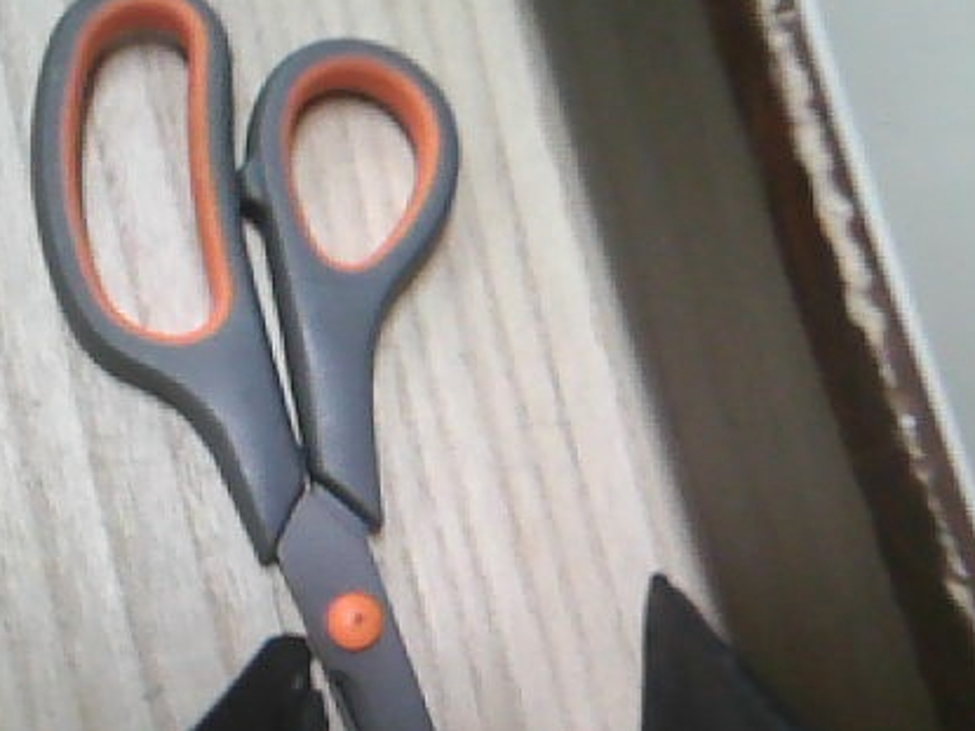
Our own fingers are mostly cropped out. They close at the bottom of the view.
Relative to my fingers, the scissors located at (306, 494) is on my left.
